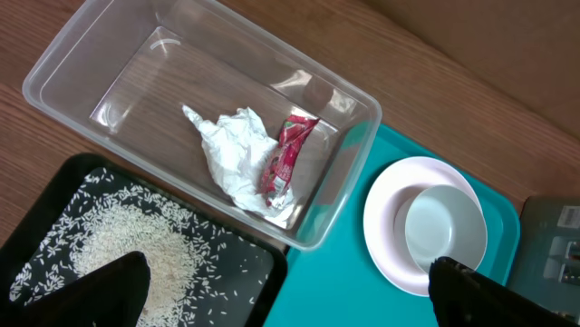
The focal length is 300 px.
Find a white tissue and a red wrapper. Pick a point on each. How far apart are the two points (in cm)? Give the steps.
White tissue: at (238, 145), depth ≈ 34.6 cm
Red wrapper: at (299, 125), depth ≈ 39.3 cm
Offset in the image plane ≈ 7.8 cm
Depth offset = 39.3 - 34.6 = 4.7 cm
Distance = sqrt(offset in the image plane^2 + depth offset^2) = sqrt(7.8^2 + 4.7^2) = 9.1 cm
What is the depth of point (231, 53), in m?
0.372
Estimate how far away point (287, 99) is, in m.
0.408
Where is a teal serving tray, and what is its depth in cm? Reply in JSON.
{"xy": [337, 293], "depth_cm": 38.4}
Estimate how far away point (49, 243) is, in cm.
32.6
